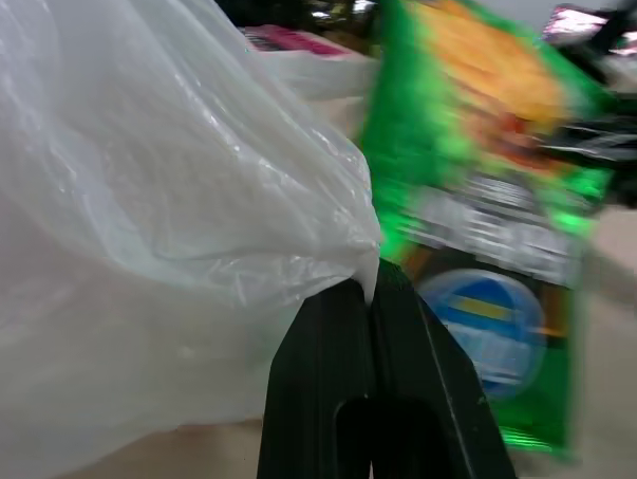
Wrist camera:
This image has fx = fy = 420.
pixel x=226, y=256 camera distance:
86 millimeters
pixel x=293, y=134 observed depth:
93 millimeters
pixel x=226, y=256 to pixel x=295, y=127 straight line:
33 millimeters
depth at pixel x=293, y=146:
92 millimeters
